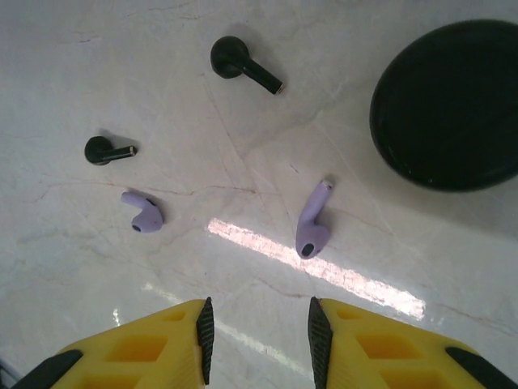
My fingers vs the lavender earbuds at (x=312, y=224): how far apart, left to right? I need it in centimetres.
2.2 right
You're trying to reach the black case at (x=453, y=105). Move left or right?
right
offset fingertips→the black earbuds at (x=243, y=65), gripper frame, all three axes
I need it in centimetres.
0.6 left / 6.3 up / 6.5 forward
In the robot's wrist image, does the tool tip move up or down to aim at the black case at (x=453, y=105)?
up
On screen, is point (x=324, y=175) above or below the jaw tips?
above
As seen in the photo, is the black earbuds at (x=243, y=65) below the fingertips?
no
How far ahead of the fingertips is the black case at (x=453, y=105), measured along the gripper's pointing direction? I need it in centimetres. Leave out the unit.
2.4
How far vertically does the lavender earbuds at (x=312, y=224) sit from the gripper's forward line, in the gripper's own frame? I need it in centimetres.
0.3 up
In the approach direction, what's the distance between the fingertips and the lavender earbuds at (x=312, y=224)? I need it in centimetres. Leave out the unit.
4.6
